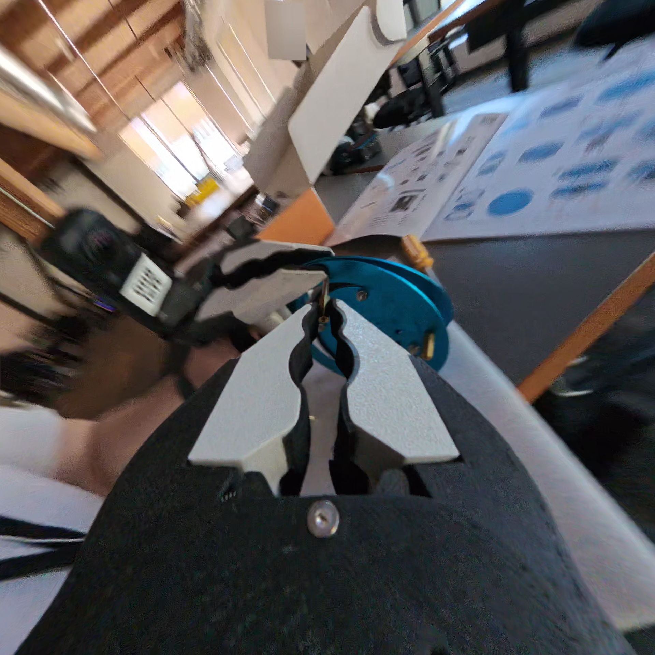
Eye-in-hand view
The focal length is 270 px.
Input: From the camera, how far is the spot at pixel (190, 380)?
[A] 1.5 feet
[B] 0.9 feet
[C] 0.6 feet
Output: B
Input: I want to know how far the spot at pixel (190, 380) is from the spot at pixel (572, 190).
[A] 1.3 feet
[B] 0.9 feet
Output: A
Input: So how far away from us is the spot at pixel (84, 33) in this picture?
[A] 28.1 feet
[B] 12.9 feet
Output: B
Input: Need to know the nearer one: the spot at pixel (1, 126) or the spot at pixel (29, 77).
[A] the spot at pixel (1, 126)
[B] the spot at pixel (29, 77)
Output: B
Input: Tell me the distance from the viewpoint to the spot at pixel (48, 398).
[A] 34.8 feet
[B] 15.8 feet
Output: B
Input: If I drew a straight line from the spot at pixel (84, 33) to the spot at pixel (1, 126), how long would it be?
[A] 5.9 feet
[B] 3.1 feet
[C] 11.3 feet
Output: A
